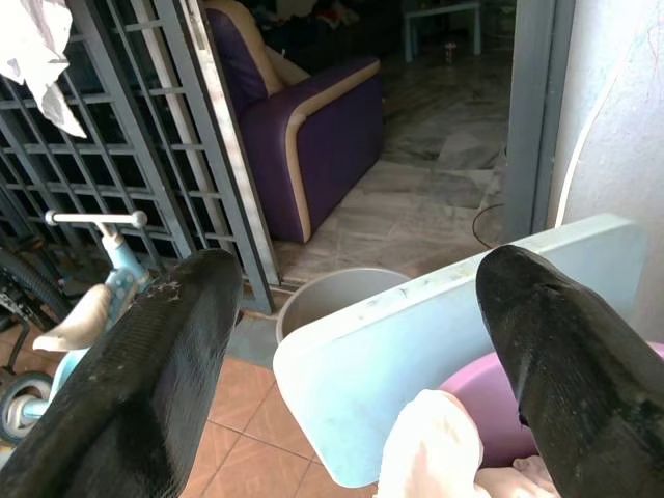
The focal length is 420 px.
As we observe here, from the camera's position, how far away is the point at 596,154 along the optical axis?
2.407 ft

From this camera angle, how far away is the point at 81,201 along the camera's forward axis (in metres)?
1.327

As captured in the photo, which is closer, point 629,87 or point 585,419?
point 585,419

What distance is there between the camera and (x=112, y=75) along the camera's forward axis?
3.171ft

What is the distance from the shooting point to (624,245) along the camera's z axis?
0.411 m

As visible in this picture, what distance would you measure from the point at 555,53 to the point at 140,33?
0.864 metres

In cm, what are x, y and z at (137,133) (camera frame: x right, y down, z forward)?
(-48.9, -28.2, 103.6)

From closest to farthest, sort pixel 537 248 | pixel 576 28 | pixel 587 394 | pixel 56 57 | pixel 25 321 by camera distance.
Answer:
pixel 587 394 < pixel 537 248 < pixel 576 28 < pixel 56 57 < pixel 25 321

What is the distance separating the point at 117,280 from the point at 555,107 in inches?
43.10

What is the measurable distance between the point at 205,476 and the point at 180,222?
0.640 meters

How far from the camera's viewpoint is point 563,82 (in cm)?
67.3

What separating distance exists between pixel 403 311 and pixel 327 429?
0.128 metres

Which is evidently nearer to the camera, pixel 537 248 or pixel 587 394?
pixel 587 394

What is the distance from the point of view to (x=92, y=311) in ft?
3.437

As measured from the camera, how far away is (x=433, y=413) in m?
0.319

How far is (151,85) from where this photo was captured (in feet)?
3.324

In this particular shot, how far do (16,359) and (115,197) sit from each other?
58.1 cm

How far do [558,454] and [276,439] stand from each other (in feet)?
3.247

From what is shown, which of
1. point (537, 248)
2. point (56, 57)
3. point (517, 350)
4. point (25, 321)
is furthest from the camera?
point (25, 321)

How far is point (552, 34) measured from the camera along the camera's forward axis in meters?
0.622

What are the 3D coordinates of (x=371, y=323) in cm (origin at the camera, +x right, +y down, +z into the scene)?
(3.1, 6.4, 35.4)

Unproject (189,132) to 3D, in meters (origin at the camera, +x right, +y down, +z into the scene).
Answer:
(-0.366, -0.289, 1.054)

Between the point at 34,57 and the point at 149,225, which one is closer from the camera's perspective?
the point at 34,57
